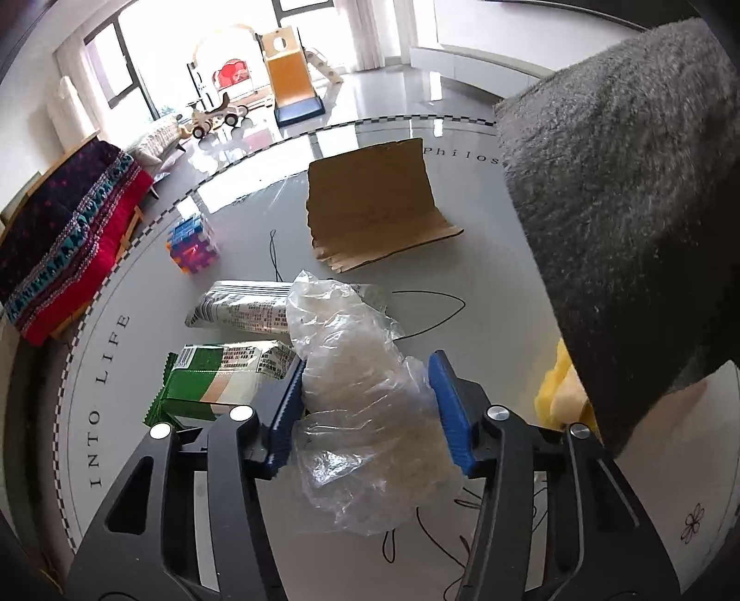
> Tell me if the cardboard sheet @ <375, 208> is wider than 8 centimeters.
Yes.
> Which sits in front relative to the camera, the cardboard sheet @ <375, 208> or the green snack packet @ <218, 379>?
The green snack packet.
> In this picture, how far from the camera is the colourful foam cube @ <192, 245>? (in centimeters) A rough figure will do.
21 centimeters.
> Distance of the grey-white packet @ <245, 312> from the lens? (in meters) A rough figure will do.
0.16 meters.
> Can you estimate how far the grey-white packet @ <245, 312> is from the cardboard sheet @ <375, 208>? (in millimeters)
129 millimeters.
